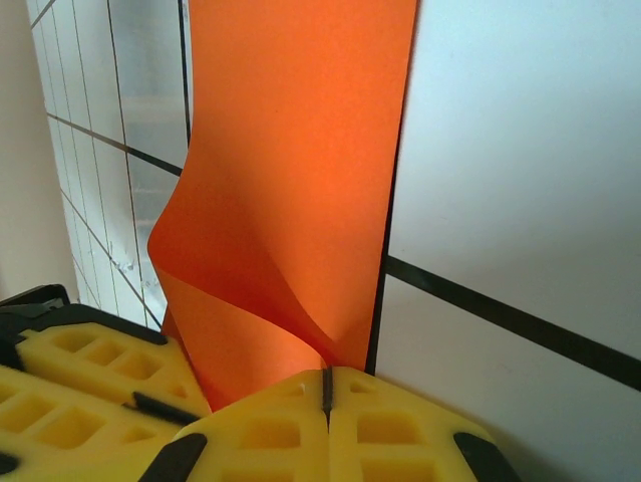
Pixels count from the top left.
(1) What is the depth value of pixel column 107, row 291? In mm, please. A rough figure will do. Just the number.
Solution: 378
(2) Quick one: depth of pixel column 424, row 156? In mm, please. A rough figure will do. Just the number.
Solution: 67
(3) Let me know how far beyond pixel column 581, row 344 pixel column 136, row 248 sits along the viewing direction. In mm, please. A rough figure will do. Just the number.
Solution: 195
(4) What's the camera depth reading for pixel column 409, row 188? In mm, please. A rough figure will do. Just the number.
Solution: 71
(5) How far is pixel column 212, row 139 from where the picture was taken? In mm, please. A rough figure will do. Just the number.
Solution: 129
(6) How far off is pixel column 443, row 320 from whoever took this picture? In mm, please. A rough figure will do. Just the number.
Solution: 70
